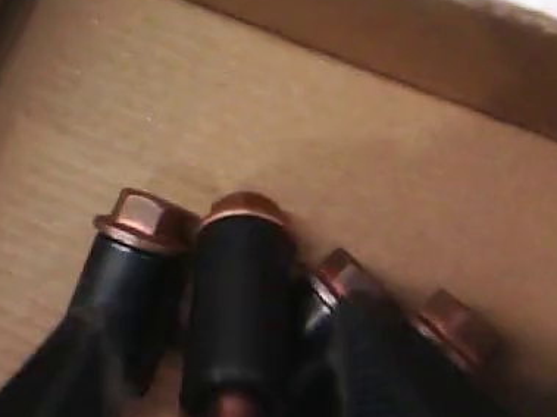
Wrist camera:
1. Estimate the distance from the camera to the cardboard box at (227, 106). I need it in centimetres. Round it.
14 centimeters.
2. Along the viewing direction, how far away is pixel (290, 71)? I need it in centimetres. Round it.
15 centimeters.
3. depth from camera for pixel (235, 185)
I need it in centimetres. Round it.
14 centimeters.
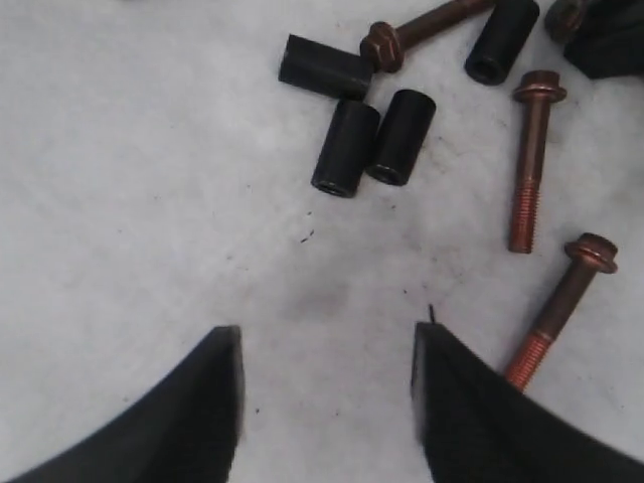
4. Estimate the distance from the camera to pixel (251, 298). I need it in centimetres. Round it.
19 centimeters.
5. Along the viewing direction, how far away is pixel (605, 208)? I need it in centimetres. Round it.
22 centimeters.
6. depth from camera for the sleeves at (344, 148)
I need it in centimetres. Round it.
19 centimeters.
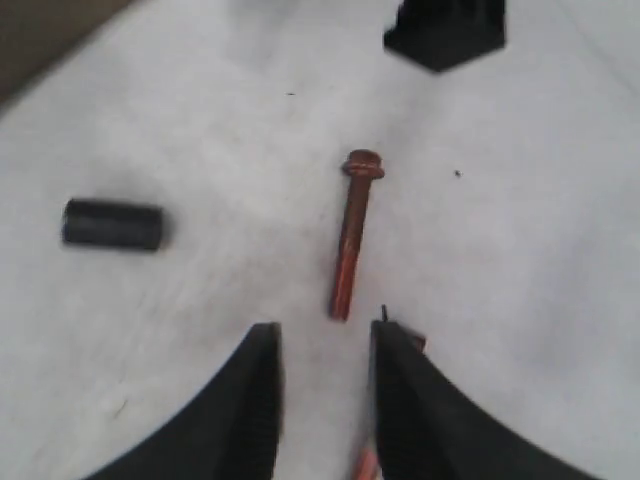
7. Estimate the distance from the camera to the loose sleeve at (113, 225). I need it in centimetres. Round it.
19 centimeters.
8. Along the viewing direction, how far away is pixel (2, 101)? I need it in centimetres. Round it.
21 centimeters.
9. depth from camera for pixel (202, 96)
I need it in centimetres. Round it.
23 centimeters.
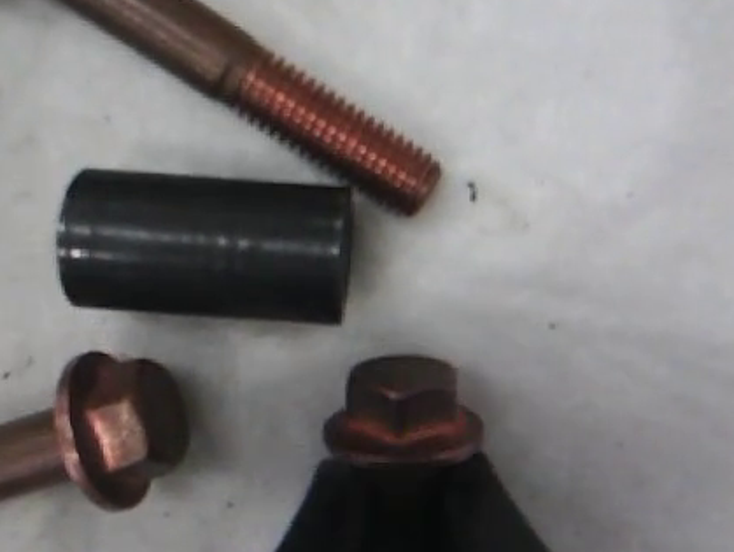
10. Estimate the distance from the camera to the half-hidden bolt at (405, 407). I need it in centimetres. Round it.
10 centimeters.
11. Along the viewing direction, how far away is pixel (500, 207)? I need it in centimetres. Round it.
11 centimeters.
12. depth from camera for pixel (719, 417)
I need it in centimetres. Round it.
11 centimeters.
